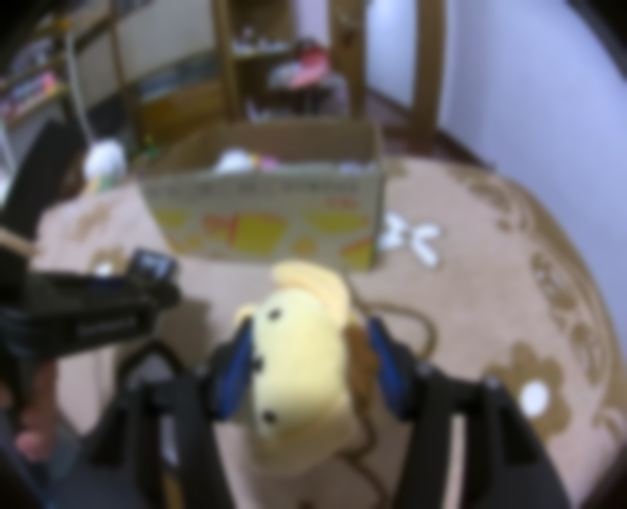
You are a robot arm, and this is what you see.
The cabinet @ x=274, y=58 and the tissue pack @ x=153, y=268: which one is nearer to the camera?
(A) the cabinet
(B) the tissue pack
(B)
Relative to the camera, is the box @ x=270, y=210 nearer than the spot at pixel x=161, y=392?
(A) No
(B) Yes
(A)
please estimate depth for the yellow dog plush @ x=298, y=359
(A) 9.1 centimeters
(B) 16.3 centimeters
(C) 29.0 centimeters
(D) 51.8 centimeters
(A)
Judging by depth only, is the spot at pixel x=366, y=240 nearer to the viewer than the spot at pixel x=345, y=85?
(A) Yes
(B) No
(A)
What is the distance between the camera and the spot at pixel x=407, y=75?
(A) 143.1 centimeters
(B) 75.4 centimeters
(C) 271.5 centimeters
(A)
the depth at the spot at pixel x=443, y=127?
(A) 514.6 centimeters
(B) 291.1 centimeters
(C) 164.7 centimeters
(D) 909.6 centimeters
(C)
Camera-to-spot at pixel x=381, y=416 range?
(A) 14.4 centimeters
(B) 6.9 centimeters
(A)
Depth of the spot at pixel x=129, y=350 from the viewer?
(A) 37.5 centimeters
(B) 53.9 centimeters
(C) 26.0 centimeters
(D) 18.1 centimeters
(D)
